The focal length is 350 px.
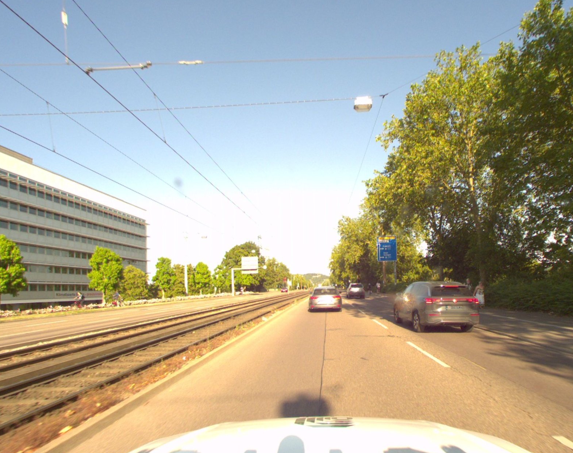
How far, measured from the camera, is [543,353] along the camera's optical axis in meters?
6.88

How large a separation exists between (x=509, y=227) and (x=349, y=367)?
19190 mm

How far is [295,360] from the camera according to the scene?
6733mm

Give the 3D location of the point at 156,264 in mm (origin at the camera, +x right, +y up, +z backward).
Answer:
(-19455, -5877, -55655)

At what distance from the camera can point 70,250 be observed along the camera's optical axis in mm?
76735

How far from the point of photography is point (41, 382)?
21.7 feet

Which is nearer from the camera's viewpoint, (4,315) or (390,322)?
(390,322)

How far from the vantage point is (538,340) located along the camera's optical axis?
26.8 feet

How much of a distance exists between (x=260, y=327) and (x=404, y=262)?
58.2m

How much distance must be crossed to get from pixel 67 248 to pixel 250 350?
256 feet

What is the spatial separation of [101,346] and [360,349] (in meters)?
7.77

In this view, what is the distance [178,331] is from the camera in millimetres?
13677

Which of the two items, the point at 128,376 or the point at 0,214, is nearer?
the point at 128,376

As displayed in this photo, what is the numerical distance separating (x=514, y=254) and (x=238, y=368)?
1893cm

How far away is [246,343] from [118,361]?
2.99 meters

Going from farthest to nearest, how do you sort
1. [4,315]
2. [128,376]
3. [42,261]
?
[42,261]
[4,315]
[128,376]

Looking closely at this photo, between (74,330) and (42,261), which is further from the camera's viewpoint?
(42,261)

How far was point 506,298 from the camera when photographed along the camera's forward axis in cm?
1665

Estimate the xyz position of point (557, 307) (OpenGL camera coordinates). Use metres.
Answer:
(11.15, -3.19, -13.21)

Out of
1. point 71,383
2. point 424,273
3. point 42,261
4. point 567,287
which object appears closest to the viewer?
point 71,383

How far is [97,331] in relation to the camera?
47.6ft

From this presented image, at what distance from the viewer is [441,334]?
990 centimetres

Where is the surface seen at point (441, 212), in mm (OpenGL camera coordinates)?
(14549, 1290, -32298)
